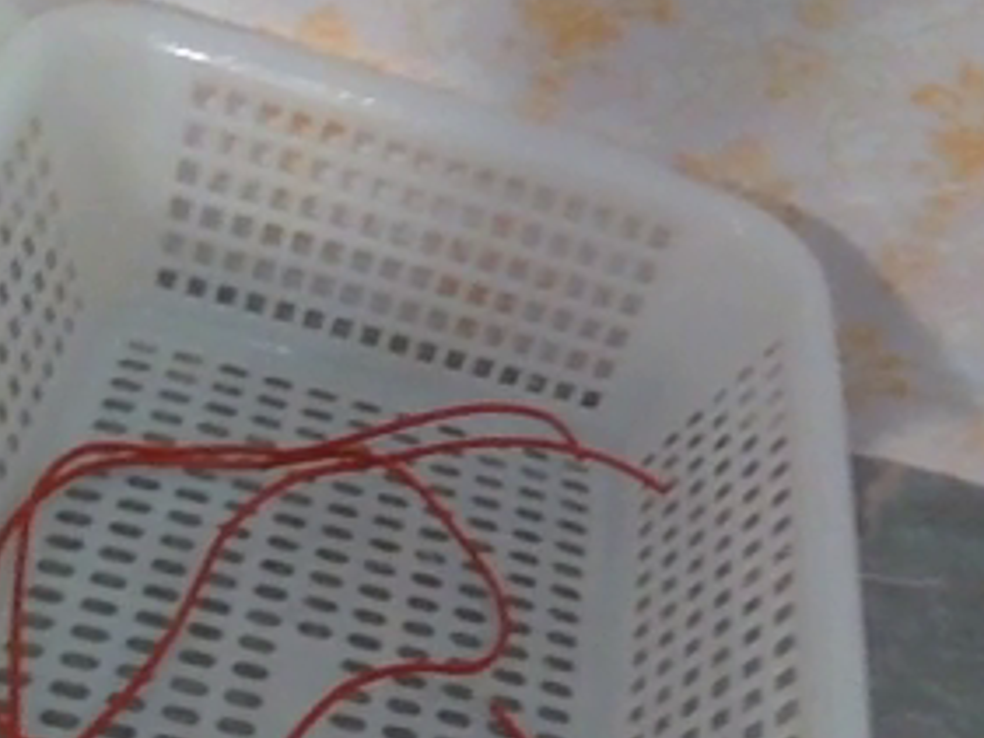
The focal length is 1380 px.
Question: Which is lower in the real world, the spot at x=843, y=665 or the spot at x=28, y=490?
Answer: The spot at x=28, y=490 is lower.

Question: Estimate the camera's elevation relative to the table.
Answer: The camera is at 379mm.

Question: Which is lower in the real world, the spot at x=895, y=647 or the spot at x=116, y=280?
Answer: It's the spot at x=895, y=647.

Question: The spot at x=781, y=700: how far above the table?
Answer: It's 89mm up.

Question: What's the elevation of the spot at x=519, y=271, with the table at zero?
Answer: Its height is 62mm.

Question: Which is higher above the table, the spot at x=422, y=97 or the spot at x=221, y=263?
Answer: It's the spot at x=422, y=97.

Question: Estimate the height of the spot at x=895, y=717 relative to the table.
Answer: It's 0mm up.

